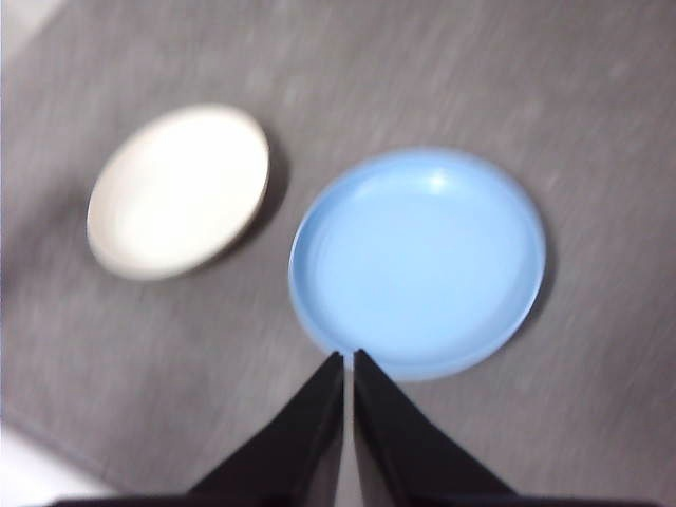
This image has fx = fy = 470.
please estimate depth for pixel x=49, y=295
In cm, please.
49.2 centimetres.
How far away from the viewer does pixel x=356, y=78 sit in cm?
51.9 centimetres.
i need the depth for the blue plate @ x=418, y=259
In cm, please.
39.9 centimetres.
Is the white plate @ x=179, y=189 less than 33 centimetres from the camera? Yes or no?
No.
What distance separates the white plate @ x=179, y=189 from pixel x=638, y=483 in cm?
46.2 centimetres.
From the viewpoint of this shot, is pixel x=486, y=169 under 30 centimetres away? Yes or no?
No.
